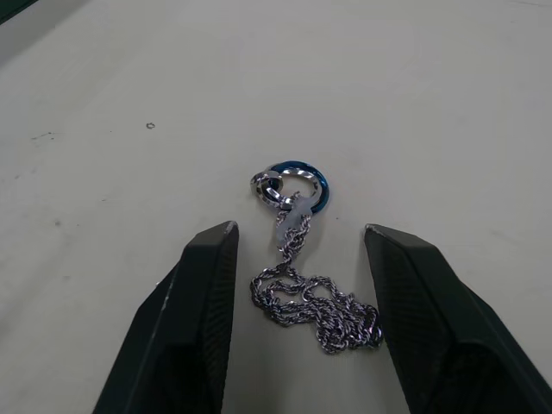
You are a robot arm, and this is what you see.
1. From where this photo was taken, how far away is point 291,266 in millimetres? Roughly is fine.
99 mm
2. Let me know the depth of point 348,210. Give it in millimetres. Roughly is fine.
111 mm
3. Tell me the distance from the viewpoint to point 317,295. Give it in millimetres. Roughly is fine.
94 mm
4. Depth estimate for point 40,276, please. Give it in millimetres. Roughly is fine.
97 mm
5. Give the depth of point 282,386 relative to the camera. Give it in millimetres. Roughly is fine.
82 mm
